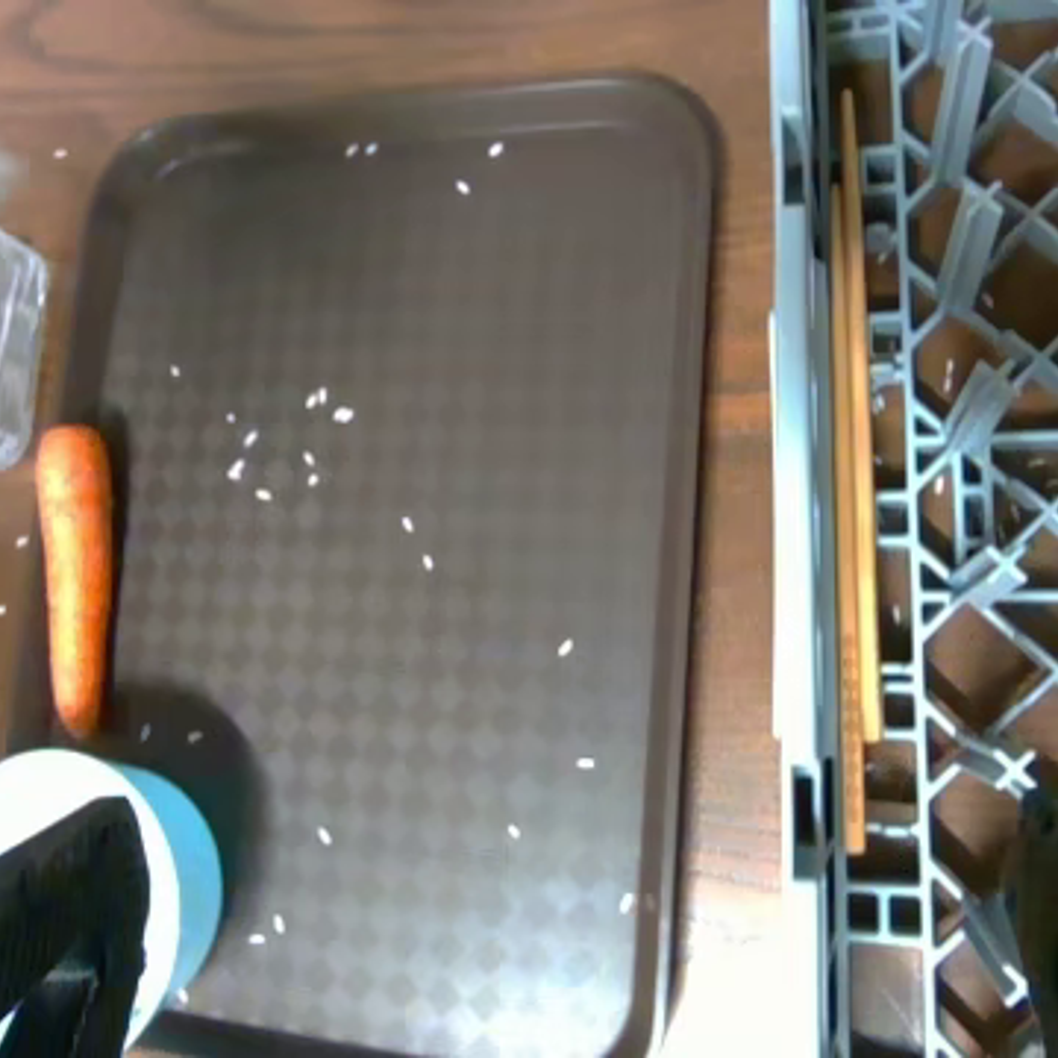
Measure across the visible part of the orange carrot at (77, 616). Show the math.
Real span ≈ 13.5 cm
Endpoints: (71, 427), (82, 735)
Span in pixels = √((82 − 71)² + (735 − 427)²) = 308 px
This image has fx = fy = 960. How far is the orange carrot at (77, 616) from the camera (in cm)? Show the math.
Depth = focal length × real span / span in pixels = 960 × 13.5 / 308 = 42.1 cm
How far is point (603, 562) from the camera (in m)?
0.37
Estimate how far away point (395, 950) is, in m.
0.37
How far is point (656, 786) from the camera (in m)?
0.35
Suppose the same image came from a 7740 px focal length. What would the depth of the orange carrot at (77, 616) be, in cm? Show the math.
Depth = focal length × real span / span in pixels = 7740 × 13.5 / 308 = 339.3 cm
